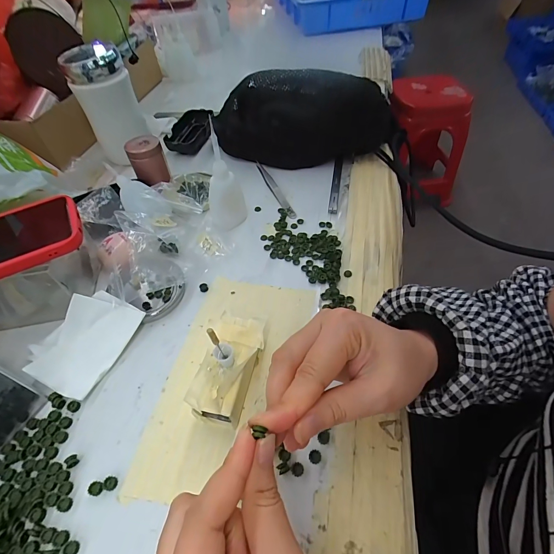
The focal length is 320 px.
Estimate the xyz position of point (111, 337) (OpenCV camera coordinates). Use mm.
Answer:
(-153, 56, 292)

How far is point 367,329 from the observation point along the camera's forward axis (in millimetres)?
198

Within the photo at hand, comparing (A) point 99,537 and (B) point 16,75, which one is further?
(B) point 16,75

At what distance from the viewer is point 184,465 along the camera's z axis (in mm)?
234

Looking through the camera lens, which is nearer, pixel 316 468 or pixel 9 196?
pixel 316 468

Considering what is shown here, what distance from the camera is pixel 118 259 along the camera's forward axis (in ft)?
1.114

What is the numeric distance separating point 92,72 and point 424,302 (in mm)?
478

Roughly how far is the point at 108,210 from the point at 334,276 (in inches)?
11.06

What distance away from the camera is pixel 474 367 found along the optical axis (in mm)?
220

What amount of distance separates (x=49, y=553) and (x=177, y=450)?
0.302 ft

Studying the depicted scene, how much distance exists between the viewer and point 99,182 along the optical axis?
45.3cm

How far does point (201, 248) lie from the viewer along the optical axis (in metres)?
0.367

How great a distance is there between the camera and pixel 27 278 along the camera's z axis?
0.270 meters

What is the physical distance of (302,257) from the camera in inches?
13.90

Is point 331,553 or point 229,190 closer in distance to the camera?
point 331,553

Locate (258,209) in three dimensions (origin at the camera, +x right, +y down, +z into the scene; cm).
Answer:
(-2.4, -8.8, 41.0)

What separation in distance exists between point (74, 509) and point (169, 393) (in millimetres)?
93

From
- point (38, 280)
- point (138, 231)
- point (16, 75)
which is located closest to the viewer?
point (38, 280)

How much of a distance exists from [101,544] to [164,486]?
47 millimetres

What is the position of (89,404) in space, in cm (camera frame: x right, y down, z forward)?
(-15.6, 10.6, 26.4)

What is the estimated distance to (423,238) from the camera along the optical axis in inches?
51.17

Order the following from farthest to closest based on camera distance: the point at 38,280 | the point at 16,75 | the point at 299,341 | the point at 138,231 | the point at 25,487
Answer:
1. the point at 16,75
2. the point at 138,231
3. the point at 38,280
4. the point at 25,487
5. the point at 299,341

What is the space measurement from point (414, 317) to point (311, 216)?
186 mm
